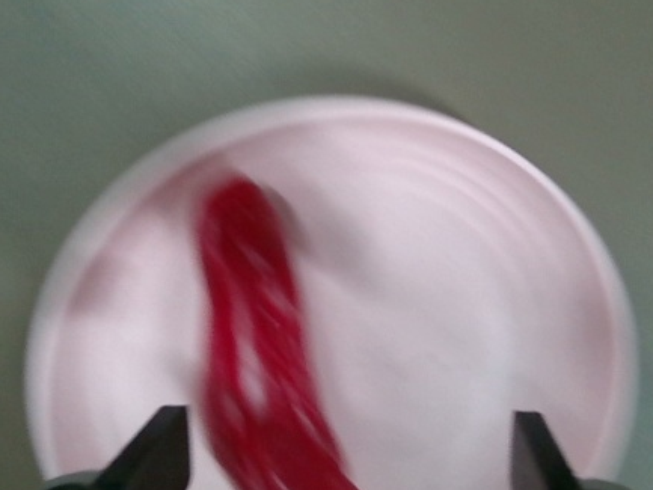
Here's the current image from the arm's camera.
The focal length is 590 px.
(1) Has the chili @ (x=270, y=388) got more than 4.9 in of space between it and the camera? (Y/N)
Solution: Y
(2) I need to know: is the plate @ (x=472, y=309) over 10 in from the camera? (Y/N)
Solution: N
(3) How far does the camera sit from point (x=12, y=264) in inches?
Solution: 8.1 in
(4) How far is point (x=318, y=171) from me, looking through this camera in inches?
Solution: 7.5 in
